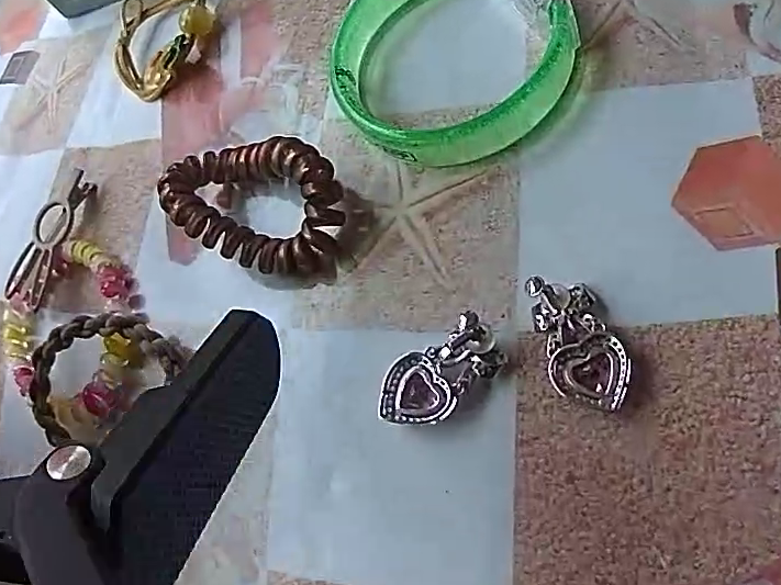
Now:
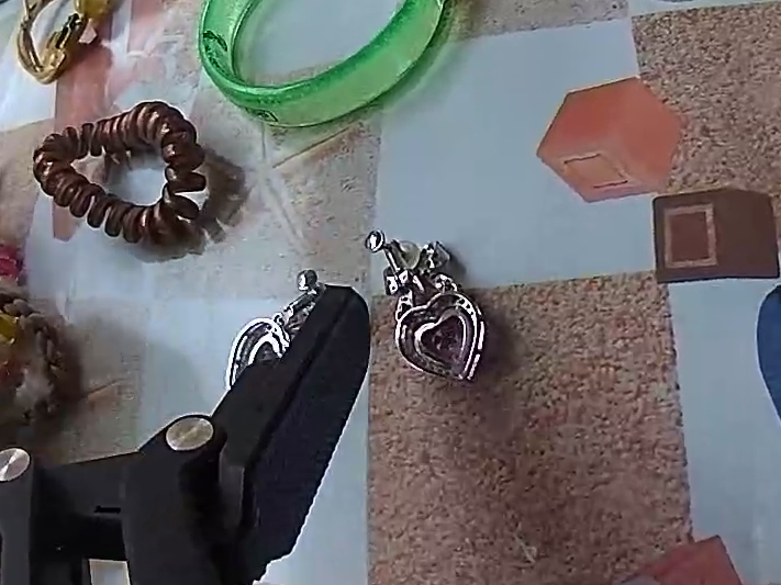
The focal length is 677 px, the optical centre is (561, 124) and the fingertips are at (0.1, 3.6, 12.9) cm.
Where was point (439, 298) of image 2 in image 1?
[590, 336]
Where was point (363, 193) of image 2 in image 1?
[505, 234]
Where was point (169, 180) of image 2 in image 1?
[309, 215]
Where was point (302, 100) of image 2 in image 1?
[445, 144]
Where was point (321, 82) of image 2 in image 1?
[465, 129]
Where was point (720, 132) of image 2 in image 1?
out of view
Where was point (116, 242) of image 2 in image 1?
[249, 271]
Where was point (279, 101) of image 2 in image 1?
[421, 144]
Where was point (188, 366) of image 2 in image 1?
[332, 394]
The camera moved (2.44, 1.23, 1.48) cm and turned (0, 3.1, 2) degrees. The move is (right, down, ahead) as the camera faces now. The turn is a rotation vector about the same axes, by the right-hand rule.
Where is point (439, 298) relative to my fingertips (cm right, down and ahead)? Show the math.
In image 1: (590, 336)
Lens distortion: small
With the camera's turn undone = (590, 336) rotated by (0, -3.1, -2) degrees = (561, 335)
Parallax in x = 561 - 439 = 122 px
Pixels from centre = 561 - 561 = 0 px
Depth = (focal length * move right - pixels from centre * move ahead) / parallax = (677 * 2.44 - 0 * 1.48) / 122 = (1651.88 - 0) / 122 = 1651.88 / 122 = 13.5 cm
Right of the camera = (x - centre x) * depth / focal length = (439 - 561) * 13.5 / 677 = -2.4 cm
Down from the camera = (y - centre y) * depth / focal length = (298 - 124) * 13.5 / 677 = 3.5 cm
Offset = (right, down, depth) - fingertips = (-2.4, 3.5, 13.5) - (0.1, 3.6, 12.9) = (-2.5, -0.1, 0.6) cm
If I closed now, would that point be between the fingertips? maybe
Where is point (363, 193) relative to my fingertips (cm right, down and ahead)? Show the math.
In image 1: (505, 234)
Lens distortion: small
With the camera's turn undone = (505, 234) rotated by (0, -3.1, -2) degrees = (472, 237)
Parallax in x = 472 - 363 = 109 px
Pixels from centre = 472 - 561 = -89 px
Depth = (focal length * move right - pixels from centre * move ahead) / parallax = (677 * 2.44 - (-89) * 1.48) / 109 = (1651.88 - (-131.72)) / 109 = 1783.6 / 109 = 16.4 cm
Right of the camera = (x - centre x) * depth / focal length = (363 - 561) * 16.4 / 677 = -4.8 cm
Down from the camera = (y - centre y) * depth / focal length = (193 - 124) * 16.4 / 677 = 1.7 cm
Offset = (right, down, depth) - fingertips = (-4.8, 1.7, 16.4) - (0.1, 3.6, 12.9) = (-4.9, -1.9, 3.5) cm
If I closed now, would that point be between the fingertips? no
